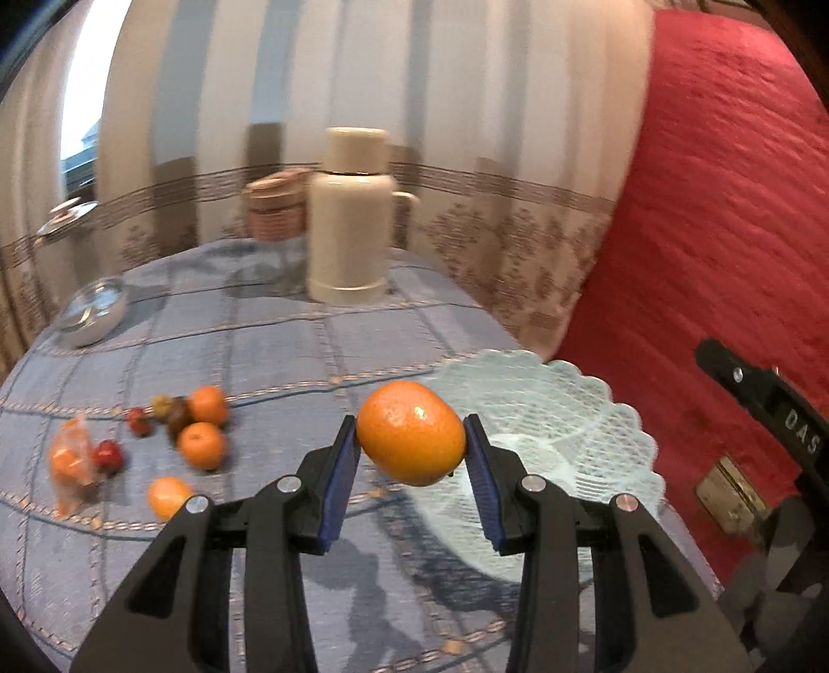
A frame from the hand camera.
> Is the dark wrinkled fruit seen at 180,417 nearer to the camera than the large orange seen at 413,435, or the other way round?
the large orange
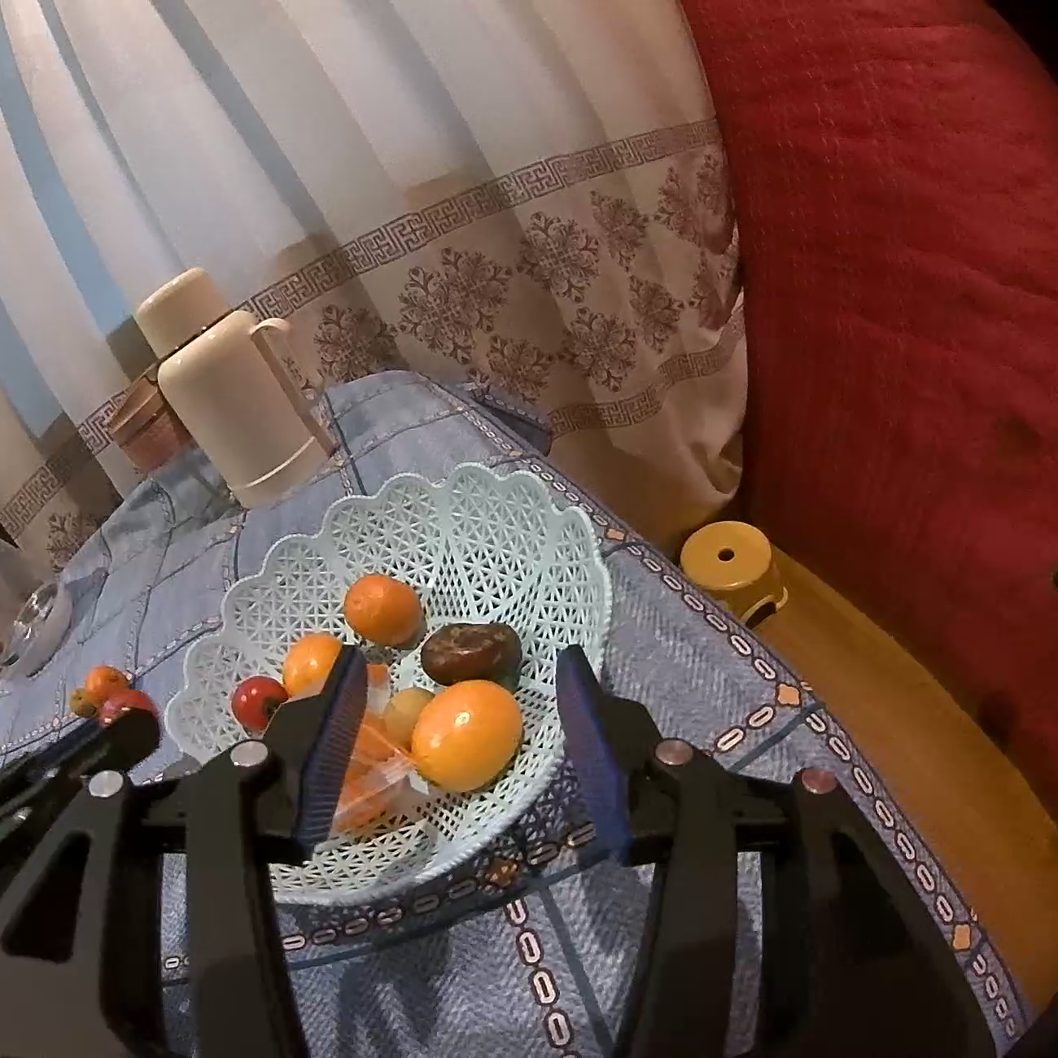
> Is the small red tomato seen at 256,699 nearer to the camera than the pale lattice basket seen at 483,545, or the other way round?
the small red tomato
